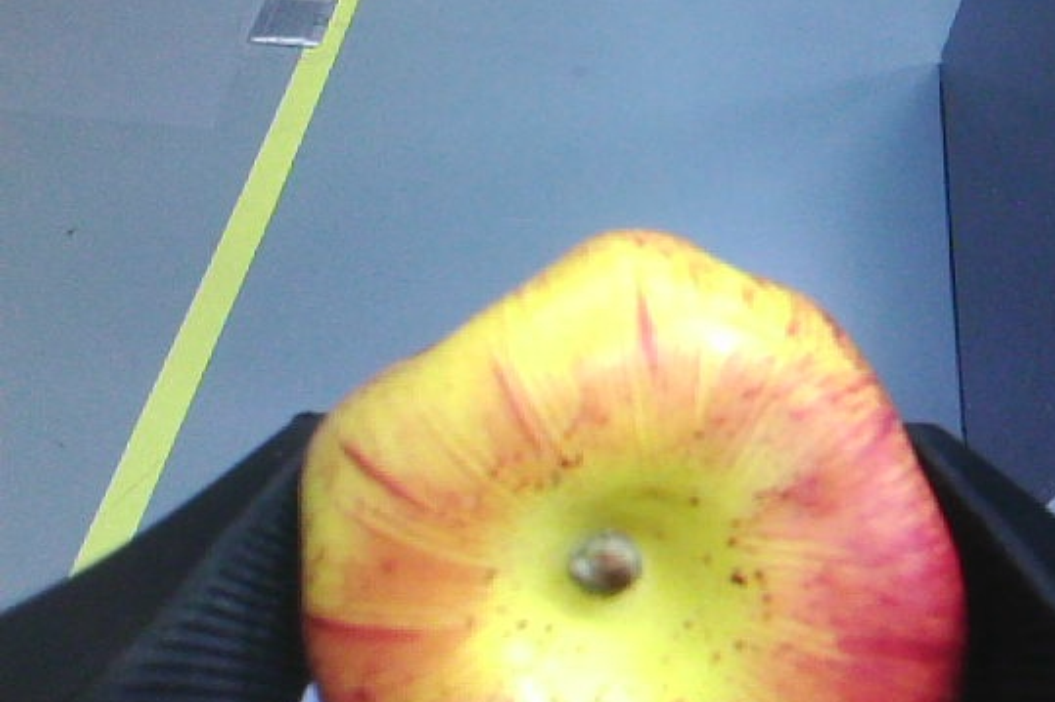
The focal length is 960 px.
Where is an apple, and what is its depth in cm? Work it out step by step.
Position in the image: (633, 513)
Opposite edges: (302, 488), (928, 488)
Apparent size = 928 - 302 = 626 px
Real size ~ 6.2 cm
Depth = focal length * real size / apparent size = 960 * 6.2 / 626 = 9.5 cm
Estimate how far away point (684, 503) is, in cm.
9.3
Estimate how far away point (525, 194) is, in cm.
138.2
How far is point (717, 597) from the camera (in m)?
0.092
